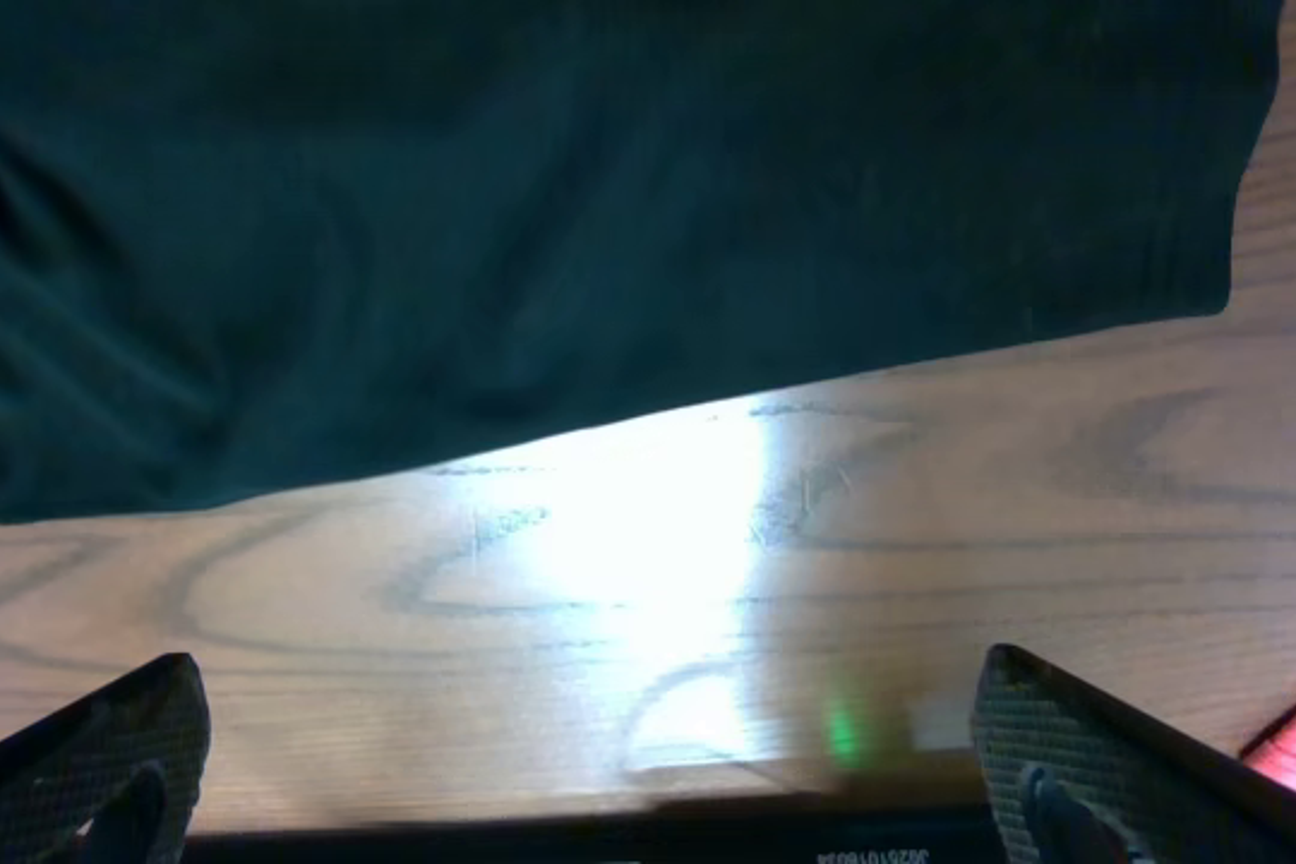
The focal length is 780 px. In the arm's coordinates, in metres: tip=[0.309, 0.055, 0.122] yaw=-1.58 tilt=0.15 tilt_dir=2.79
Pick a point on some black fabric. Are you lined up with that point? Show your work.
Black fabric: pixel (262, 248)
Spot straight below the gripper: (611, 297)
Error right in the picture ≈ -0.090 m
Error up in the picture ≈ 0.011 m
Picture right, in the arm's axes = (cos(yaw), sin(yaw)) = (cos(-1.58), sin(-1.58)) = (-0.009, -1.000)
Picture up, in the arm's axes = (-sin(yaw), cos(yaw)) = (1.000, -0.009)
Move = error right × picture right + error up × picture up = -0.090 × (-0.009, -1.000) + 0.011 × (1.000, -0.009) = (0.012, 0.090) m
New position = tip + move = (0.309, 0.055) + (0.012, 0.090) = (0.321, 0.145) m
Length of the move = √(0.012² + 0.090²) = 0.091 m
Lined up (within 0.02 m)? 0.091 ≥ 0.02, so no
